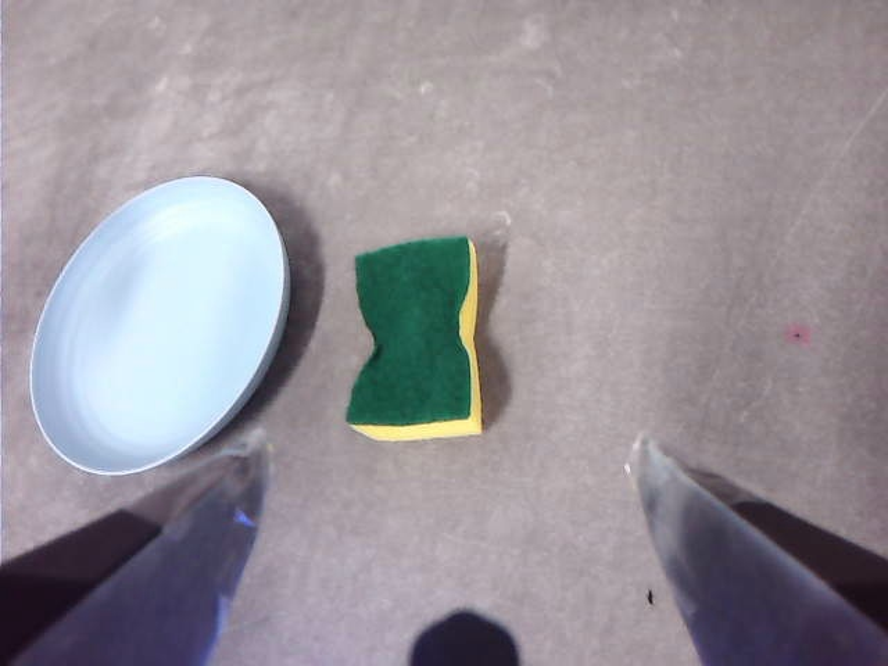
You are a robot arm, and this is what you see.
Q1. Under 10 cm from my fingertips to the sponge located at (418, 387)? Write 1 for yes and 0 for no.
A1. 0

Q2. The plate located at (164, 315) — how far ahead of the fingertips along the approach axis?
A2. 29.9 cm

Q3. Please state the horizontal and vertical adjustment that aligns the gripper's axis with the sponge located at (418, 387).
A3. Left: 1.9 cm / down: 6.4 cm

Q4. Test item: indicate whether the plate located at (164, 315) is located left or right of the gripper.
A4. Left

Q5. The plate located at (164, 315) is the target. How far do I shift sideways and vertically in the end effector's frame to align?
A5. Left: 19.8 cm / down: 7.3 cm

